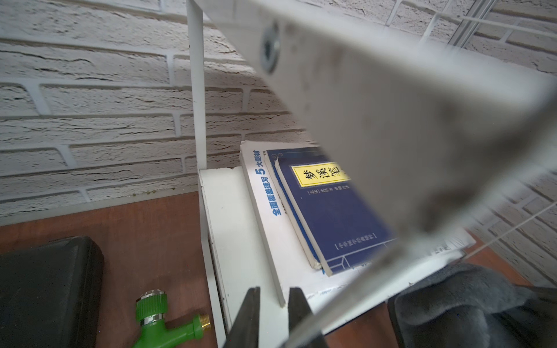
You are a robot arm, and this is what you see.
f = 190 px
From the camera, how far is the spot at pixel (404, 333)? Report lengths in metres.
0.277 metres.

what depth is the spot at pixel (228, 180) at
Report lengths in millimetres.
240 millimetres.

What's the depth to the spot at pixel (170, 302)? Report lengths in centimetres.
28.8 centimetres.

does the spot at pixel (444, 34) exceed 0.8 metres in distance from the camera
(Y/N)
N.

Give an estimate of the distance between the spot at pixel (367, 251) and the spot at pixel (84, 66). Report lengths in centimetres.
41.5 centimetres.

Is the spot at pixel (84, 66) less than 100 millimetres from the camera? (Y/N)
N.

